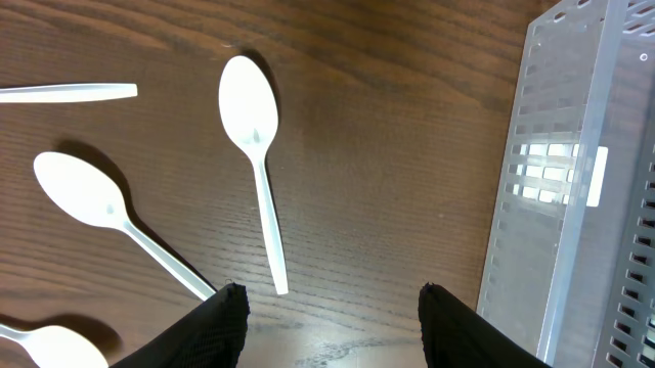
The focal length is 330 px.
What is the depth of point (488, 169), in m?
0.246
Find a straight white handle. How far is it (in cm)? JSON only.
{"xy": [71, 92], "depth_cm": 22.2}
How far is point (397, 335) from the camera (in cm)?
25.8
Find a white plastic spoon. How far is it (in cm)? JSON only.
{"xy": [251, 107], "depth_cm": 22.4}
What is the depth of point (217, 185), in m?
0.236
